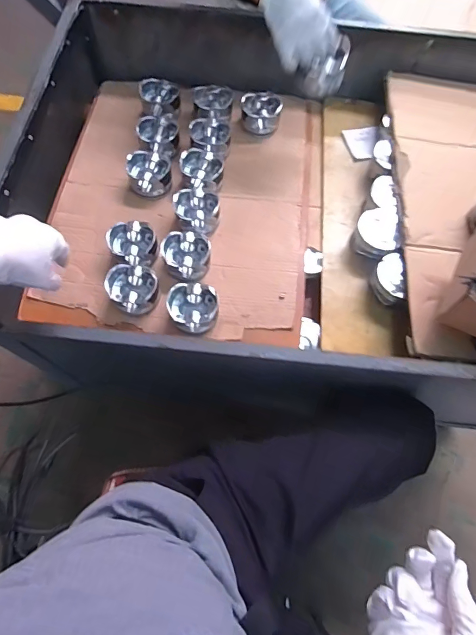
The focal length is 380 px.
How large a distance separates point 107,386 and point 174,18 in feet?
2.98

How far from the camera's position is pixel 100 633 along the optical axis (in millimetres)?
191

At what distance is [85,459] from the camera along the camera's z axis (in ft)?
3.57

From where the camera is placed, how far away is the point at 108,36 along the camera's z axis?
0.82 metres

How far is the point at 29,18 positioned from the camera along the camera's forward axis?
1.51 m

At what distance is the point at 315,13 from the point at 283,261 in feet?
1.29

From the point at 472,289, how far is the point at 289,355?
25.1cm

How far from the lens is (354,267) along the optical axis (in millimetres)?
726

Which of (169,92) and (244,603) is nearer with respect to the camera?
(244,603)

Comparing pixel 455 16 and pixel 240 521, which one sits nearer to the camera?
pixel 240 521

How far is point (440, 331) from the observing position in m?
0.62

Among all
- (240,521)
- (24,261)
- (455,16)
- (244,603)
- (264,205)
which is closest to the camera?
(24,261)

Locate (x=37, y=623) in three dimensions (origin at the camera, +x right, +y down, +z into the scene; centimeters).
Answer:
(-9.6, 14.8, 18.4)

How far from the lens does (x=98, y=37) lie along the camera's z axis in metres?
0.82

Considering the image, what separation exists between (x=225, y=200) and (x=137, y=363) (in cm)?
57.3

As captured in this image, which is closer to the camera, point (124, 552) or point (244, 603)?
point (124, 552)

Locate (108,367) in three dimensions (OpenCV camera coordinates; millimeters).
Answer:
(-371, 144, 1092)

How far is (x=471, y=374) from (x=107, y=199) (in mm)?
701

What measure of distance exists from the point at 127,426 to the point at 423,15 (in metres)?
2.04

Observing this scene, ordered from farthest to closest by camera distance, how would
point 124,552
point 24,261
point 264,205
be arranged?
point 264,205, point 24,261, point 124,552

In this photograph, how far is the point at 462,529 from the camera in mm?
1027

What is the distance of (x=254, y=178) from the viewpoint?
805 mm

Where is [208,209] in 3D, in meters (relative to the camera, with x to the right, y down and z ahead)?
(-0.057, -0.208, 0.732)
